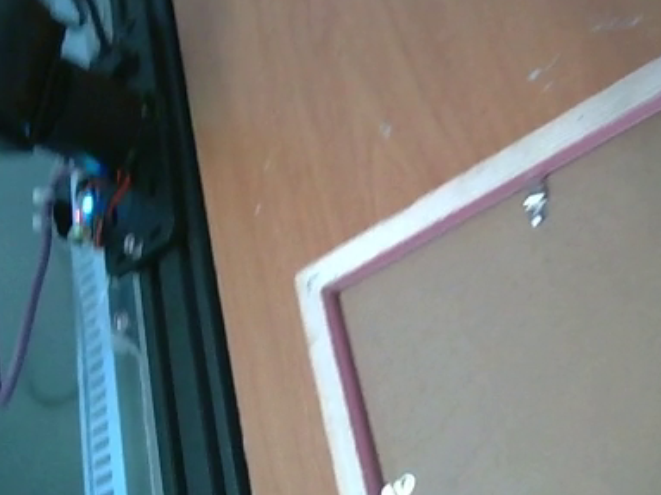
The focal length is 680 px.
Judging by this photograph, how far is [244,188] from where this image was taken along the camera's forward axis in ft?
1.372

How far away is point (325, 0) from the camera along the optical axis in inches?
16.38

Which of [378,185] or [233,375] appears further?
[233,375]

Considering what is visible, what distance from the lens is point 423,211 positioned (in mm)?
311

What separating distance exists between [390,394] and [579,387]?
0.088 meters

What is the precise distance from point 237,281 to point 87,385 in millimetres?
144

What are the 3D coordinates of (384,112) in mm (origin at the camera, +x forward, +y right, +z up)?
(360, 29, 70)

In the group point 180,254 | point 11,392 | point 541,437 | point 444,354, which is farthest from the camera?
point 11,392

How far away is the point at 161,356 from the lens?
423 mm

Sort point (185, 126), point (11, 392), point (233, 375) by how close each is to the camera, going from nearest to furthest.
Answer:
point (233, 375), point (185, 126), point (11, 392)

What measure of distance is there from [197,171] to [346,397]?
0.693 feet

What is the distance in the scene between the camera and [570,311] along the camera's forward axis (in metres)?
0.259

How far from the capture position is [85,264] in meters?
0.504

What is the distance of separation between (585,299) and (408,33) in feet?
0.595

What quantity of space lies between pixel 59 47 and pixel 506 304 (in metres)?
0.303

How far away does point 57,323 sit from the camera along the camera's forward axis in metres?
0.509

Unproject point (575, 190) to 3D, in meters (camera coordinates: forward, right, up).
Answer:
(0.272, 0.101, 0.024)

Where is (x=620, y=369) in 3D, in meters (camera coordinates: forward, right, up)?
(0.241, 0.109, -0.046)

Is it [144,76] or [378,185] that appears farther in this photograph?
[144,76]

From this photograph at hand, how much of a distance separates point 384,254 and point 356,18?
153 mm

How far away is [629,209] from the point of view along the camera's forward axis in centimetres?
25.5

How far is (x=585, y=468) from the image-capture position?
9.41 inches

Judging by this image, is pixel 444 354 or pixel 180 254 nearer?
pixel 444 354
